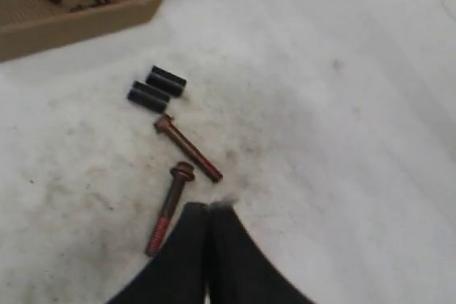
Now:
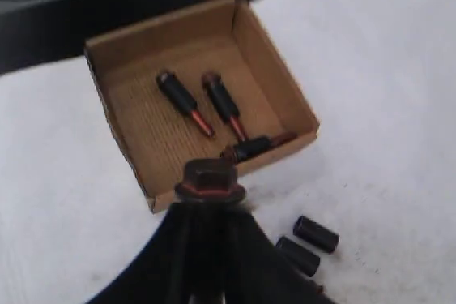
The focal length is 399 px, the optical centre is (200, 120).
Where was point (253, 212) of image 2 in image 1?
[106, 67]
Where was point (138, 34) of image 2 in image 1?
out of view
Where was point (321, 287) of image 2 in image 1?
[172, 119]
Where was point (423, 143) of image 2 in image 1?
[253, 19]
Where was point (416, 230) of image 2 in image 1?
[251, 82]
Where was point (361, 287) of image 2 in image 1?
[209, 123]
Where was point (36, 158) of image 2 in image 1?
out of view
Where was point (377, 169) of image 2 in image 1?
[218, 36]
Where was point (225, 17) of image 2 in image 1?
out of view
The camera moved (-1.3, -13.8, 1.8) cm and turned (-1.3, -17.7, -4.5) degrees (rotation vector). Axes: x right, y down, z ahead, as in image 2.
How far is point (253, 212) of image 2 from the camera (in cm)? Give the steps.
Same point in image 1: (106, 67)
Lens distortion: small
Corrected for the turn = (106, 67) rotated by (1.3, 17.7, 4.5) degrees = (235, 57)
Parallax in y = 57 − 212 = -155 px
Pixels from centre = 57 − 120 = -63 px
Depth = (focal length × move down − pixels from centre × move ahead) / parallax = (399 × (-13.8) − (-63) × 1.8) / (-155) = (-5506.2 − (-113.4)) / (-155) = -5392.8 / (-155) = 34.8 cm
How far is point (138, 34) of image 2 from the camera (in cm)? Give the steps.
Same point in image 1: out of view, so can't triangulate
Depth ≈ 36.6 cm
